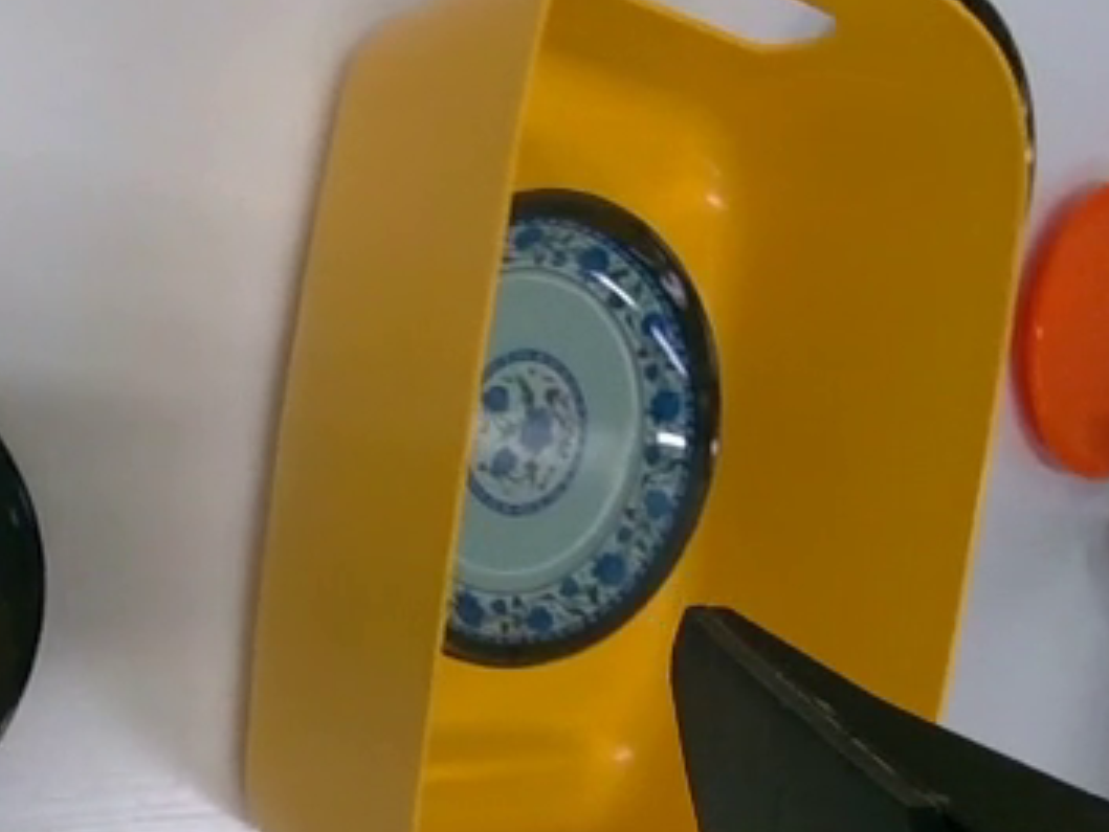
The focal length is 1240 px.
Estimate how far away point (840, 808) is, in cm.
9.5
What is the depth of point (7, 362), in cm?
33.8
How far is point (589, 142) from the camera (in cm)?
43.4
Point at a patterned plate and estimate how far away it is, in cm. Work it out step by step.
Location: (595, 437)
Opposite edges: (564, 655), (627, 210)
Size in the image = √((627 - 564)² + (655 - 210)²) = 449 px
Actual size ≈ 14.6 cm
Distance = focal length × actual size / size in the image = 1240 × 14.6 / 449 = 40.3 cm
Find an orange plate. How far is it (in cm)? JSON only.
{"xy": [1107, 315], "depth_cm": 63.3}
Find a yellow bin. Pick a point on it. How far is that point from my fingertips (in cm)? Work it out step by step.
Where the fingertips would meet: at (333, 620), depth ≈ 14.9 cm
Yellow bin: at (834, 180), depth ≈ 43.2 cm
Forward = object depth - fingertip depth = 43.2 - 14.9 = 28.3 cm
Right of the fingertips ≈ 16.4 cm
Down from the fingertips ≈ -12.3 cm
Straight-line distance = √(forward² + right² + down²) = √(28.3² + 16.4² + (-12.3)²) = 34.9 cm
